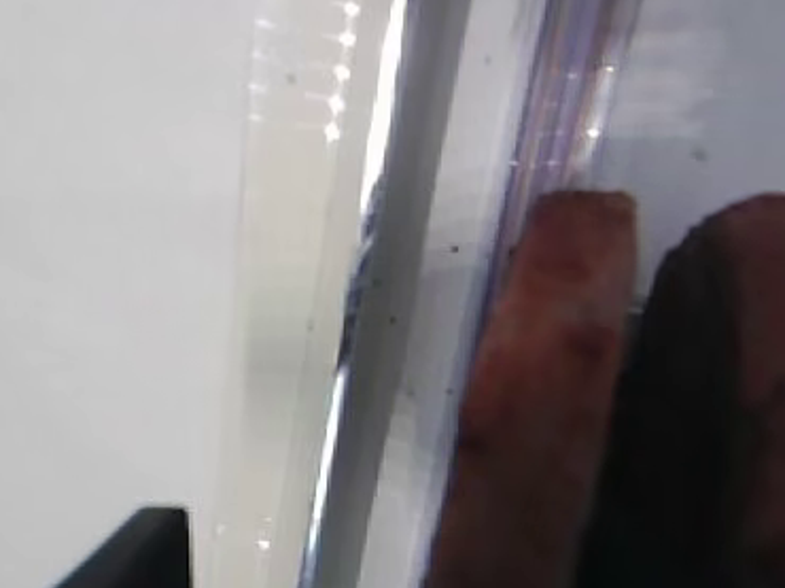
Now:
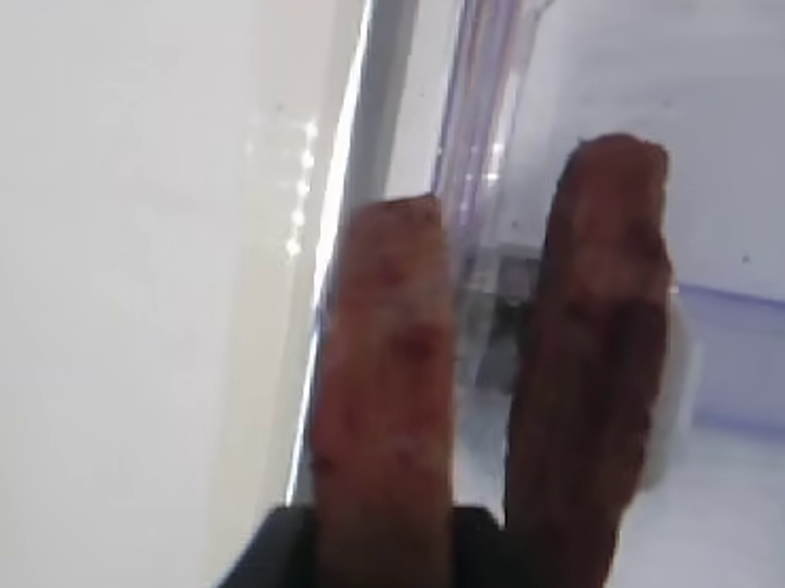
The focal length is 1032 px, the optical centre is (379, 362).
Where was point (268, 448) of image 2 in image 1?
[276, 533]
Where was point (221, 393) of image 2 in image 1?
[215, 465]
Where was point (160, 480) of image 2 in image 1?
hidden
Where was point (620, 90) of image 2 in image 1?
[759, 79]
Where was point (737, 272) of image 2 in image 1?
out of view
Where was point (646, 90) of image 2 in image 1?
out of view
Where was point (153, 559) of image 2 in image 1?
out of view
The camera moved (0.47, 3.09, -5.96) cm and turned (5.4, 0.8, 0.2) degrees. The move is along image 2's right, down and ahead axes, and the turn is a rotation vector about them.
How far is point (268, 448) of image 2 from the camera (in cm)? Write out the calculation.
Same point in image 1: (276, 533)
Lens distortion: small
Corrected for the turn = (276, 533) rotated by (-5.4, -0.8, -0.2) degrees = (260, 636)
Parallax in y = 636 - 448 = 188 px
Pixels from centre = 636 - 362 = 274 px
Depth = (focal length * move down - pixels from centre * move ahead) / parallax = (1032 * 3.09 - 274 * (-5.96)) / 188 = (3188.88 - (-1633.04)) / 188 = 4821.92 / 188 = 25.6 cm
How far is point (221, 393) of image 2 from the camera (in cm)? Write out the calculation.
Same point in image 1: (215, 465)
Lens distortion: small
Corrected for the turn = (215, 465) rotated by (-5.4, -0.8, -0.2) degrees = (198, 565)
Parallax in y = 565 - 393 = 172 px
Pixels from centre = 565 - 362 = 203 px
Depth = (focal length * move down - pixels from centre * move ahead) / parallax = (1032 * 3.09 - 203 * (-5.96)) / 172 = (3188.88 - (-1209.88)) / 172 = 4398.76 / 172 = 25.6 cm
